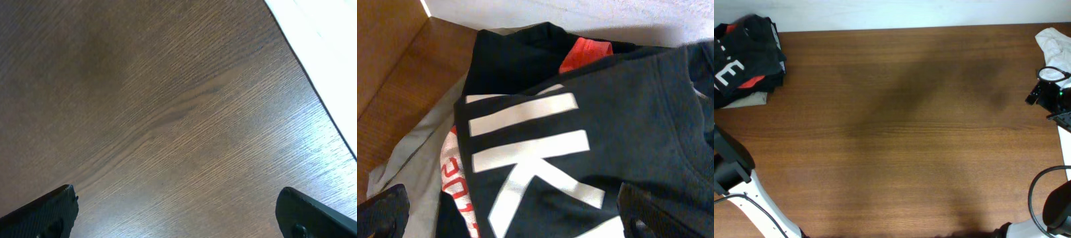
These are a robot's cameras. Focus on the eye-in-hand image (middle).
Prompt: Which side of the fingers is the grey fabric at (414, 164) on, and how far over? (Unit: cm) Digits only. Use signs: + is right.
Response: -11.5

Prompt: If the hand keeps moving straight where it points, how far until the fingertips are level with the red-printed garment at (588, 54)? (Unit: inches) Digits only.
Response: 6.4

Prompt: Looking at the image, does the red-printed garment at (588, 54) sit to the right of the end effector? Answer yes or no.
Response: Yes

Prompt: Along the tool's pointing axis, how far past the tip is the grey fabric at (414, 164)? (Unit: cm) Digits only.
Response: 12.8

